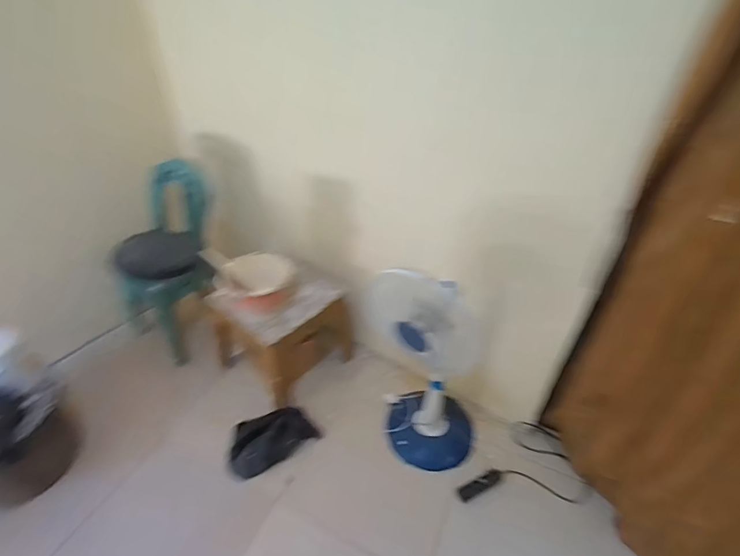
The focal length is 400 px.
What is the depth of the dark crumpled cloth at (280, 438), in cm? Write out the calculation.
Edges: (229, 469), (311, 420)
Physical size ≈ 42.0 cm
Apparent size = sqrt((311 - 229)^2 + (469 - 420)^2) = 96 px
Distance from the camera = focal length * physical size / apparent size = 400 * 42.0 / 96 = 175.0 cm
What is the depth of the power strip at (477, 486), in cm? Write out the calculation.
Edges: (458, 497), (503, 471)
Physical size ≈ 20.7 cm
Apparent size = sqrt((503 - 458)^2 + (497 - 471)^2) = 52 px
Distance from the camera = focal length * physical size / apparent size = 400 * 20.7 / 52 = 159.2 cm
